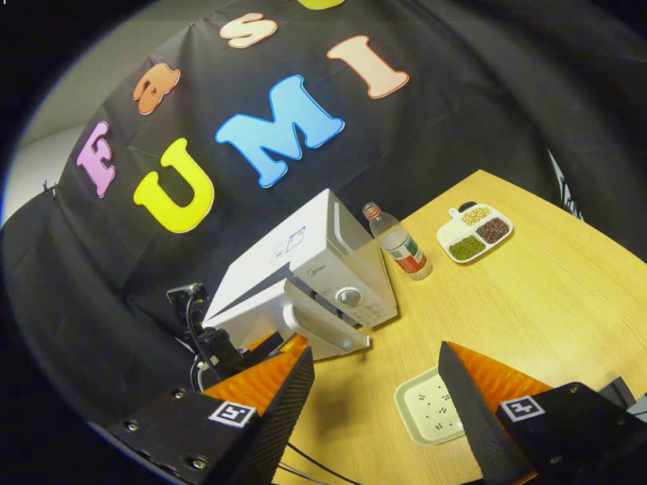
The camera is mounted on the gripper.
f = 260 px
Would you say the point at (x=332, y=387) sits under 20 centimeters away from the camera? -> no
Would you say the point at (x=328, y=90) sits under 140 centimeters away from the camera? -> yes
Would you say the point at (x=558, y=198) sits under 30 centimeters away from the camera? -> no
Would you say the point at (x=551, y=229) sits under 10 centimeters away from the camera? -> no
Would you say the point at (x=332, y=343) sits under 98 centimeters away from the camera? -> yes
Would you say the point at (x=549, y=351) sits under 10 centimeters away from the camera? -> no
